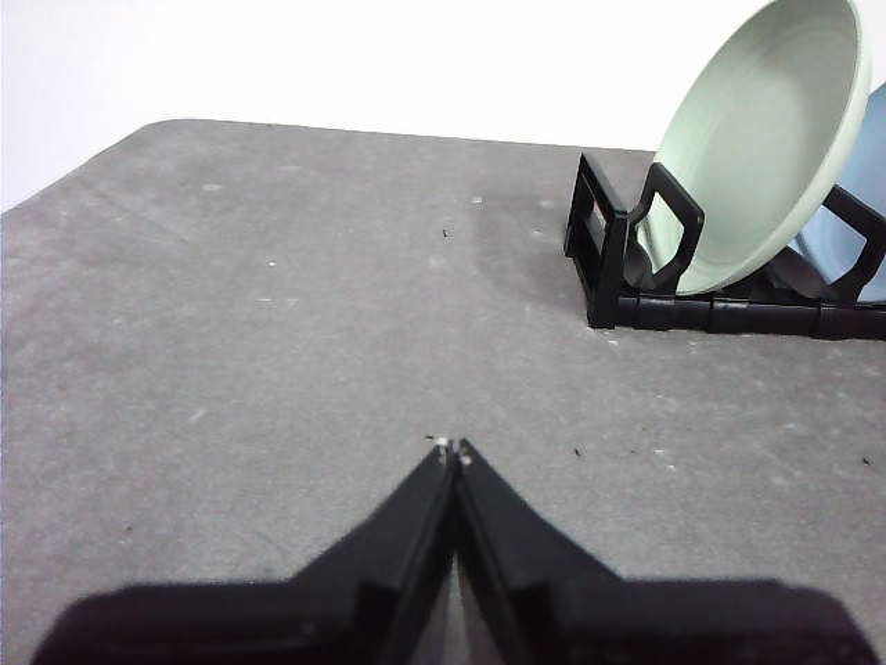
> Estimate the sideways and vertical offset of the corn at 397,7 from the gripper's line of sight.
Not in frame.
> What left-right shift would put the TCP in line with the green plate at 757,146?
Right: 20.1 centimetres.
